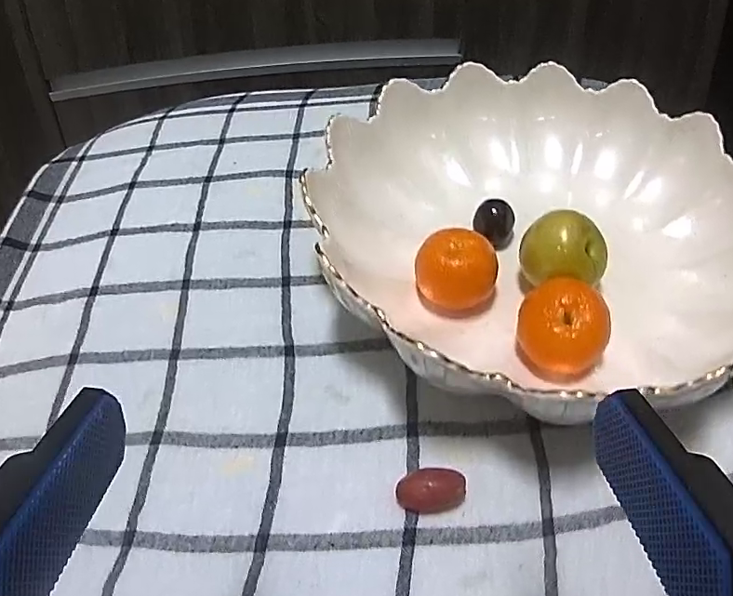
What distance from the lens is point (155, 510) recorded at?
23.4cm

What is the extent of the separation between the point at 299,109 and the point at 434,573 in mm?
386

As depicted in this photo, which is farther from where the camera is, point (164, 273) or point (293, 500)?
point (164, 273)

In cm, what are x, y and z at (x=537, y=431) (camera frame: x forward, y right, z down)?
(26.1, 8.1, 6.6)

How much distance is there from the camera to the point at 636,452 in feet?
0.305

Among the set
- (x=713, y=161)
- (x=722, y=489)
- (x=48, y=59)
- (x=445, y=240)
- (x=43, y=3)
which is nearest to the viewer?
(x=722, y=489)

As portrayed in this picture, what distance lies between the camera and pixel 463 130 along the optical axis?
1.266 feet

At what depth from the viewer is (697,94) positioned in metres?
0.749

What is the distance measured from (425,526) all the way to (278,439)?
0.080 meters

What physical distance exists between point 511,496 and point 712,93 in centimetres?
78.0

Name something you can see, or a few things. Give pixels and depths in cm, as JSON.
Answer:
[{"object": "red grape", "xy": [431, 488], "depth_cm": 23.0}]

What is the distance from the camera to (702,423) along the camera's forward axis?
0.823 feet

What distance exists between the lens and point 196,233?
36.3cm

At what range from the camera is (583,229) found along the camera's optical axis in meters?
0.283

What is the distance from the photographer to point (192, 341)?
0.993 ft

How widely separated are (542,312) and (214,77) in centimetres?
60.8

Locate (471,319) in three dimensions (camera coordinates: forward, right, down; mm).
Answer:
(303, 56, 12)

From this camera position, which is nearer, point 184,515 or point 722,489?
point 722,489
